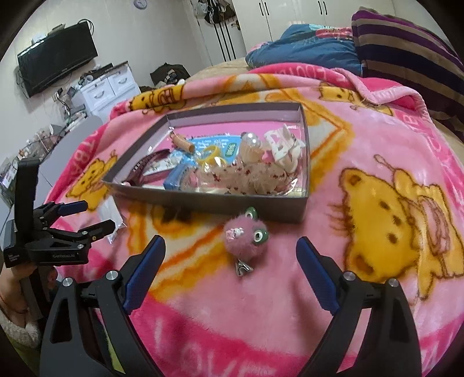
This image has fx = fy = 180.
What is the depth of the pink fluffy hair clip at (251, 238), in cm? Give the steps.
Physical span ≈ 3.8 cm
Edge pixels: (226, 249), (268, 232)
Apparent span = √((268 − 226)² + (249 − 232)²) = 45 px
Distance from the camera = focal length × physical span / apparent span = 180 × 3.8 / 45 = 15.2 cm
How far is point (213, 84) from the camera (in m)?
0.437
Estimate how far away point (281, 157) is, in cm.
19.1
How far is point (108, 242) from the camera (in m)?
0.201
